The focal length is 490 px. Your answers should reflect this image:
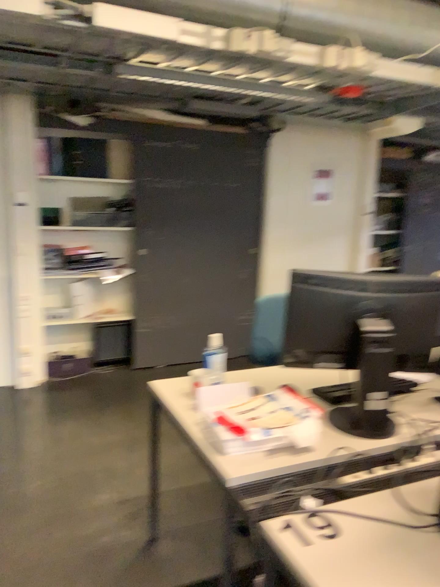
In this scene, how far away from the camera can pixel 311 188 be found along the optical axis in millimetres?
4777

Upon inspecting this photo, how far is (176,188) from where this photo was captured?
14.0 feet

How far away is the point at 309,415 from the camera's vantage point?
1.64 meters

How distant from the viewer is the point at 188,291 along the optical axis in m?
4.47

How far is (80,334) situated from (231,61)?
287 cm

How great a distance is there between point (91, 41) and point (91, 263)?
7.71 ft

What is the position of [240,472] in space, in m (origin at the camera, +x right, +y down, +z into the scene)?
(0.06, 0.52, 1.42)

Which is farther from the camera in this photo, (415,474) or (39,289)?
(39,289)

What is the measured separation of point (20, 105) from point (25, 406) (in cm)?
222

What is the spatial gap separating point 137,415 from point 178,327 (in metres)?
1.19

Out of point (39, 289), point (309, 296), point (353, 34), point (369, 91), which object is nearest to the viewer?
point (309, 296)

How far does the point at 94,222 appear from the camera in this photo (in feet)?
13.6

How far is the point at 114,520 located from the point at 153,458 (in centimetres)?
38

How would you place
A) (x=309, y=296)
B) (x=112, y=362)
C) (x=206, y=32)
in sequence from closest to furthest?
(x=309, y=296) < (x=206, y=32) < (x=112, y=362)

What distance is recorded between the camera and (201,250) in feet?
14.6

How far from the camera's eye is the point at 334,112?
333 cm

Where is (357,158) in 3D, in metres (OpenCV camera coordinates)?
(1.38, -1.35, 4.94)

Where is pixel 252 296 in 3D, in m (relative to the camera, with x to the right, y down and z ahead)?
(0.31, 0.04, 4.78)

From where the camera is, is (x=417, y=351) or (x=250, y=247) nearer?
(x=417, y=351)

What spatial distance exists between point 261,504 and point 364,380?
563 mm

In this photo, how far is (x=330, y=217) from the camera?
16.2ft

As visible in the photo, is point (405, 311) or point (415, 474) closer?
point (415, 474)

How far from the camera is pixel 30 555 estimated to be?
6.78ft
